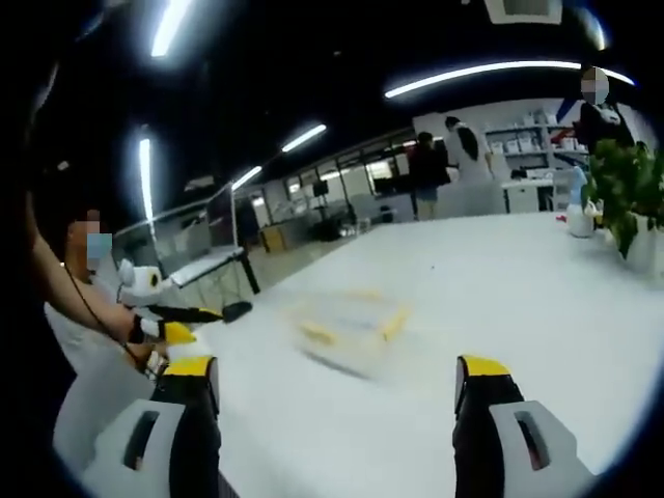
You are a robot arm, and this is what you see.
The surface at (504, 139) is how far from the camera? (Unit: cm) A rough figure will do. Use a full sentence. The distance from the camera to the surface at (504, 139) is 331 cm.
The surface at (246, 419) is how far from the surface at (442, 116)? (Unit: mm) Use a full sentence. The estimated distance from the surface at (246, 419) to the surface at (442, 116) is 5757 mm.
